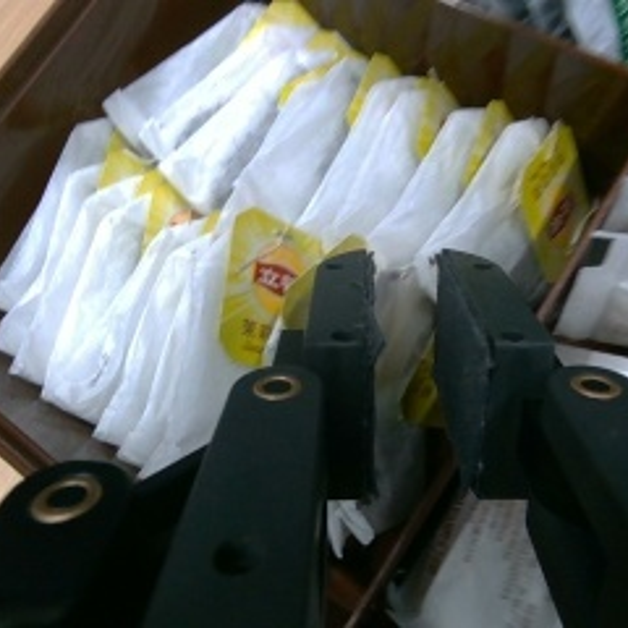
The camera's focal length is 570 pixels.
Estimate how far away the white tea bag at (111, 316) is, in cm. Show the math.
Actual span ~ 4.4 cm
Edges: (64, 409), (151, 242)
Span in pixels = sqrt((151 - 64)**2 + (409 - 242)**2) = 188 px
Distance = focal length * actual span / span in pixels = 570 * 4.4 / 188 = 13.3 cm
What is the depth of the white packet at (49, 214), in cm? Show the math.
Actual span ~ 5.5 cm
Edges: (0, 307), (100, 120)
Span in pixels = sqrt((100 - 0)**2 + (307 - 120)**2) = 212 px
Distance = focal length * actual span / span in pixels = 570 * 5.5 / 212 = 14.8 cm
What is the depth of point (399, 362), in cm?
11.2
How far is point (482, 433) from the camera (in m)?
0.082
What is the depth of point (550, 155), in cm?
13.1
